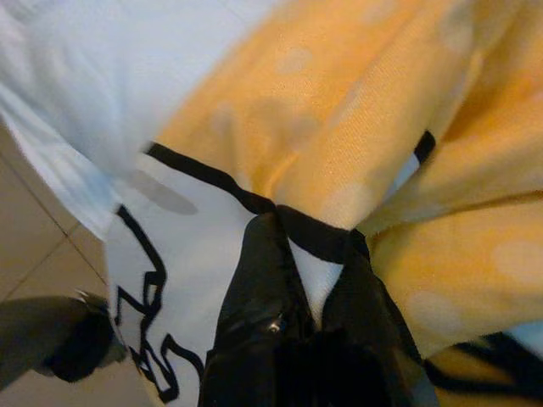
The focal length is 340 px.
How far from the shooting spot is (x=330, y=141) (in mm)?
67

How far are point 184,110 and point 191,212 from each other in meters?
0.039

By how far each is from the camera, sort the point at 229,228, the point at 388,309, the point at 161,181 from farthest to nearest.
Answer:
the point at 161,181 > the point at 229,228 > the point at 388,309

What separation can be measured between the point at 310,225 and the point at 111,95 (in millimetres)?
165

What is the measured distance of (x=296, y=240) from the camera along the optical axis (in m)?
0.068

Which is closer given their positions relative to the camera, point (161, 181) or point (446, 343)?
point (446, 343)

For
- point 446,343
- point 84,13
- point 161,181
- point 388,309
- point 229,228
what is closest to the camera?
point 388,309

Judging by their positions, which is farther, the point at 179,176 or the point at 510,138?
the point at 179,176

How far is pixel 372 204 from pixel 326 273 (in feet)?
0.052

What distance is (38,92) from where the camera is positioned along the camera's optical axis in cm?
21.8

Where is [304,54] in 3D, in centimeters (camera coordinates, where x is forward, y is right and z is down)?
(9.5, 0.9, -4.1)

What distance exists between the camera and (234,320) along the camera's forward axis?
2.41 inches

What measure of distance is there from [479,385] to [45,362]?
17.40 inches

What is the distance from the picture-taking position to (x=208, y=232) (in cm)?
11.7

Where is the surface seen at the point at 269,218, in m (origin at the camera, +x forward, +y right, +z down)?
(0.078, -0.001, 0.004)

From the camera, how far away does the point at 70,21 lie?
19.5 centimetres

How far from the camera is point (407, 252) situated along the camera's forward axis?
0.087 metres

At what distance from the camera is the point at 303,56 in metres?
0.095

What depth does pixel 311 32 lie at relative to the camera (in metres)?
0.098

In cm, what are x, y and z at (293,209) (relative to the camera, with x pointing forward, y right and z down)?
(7.1, 0.4, 0.2)

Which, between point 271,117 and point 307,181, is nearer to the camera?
point 307,181

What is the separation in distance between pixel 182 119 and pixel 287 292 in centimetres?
9.0

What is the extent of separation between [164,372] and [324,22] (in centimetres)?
15.0
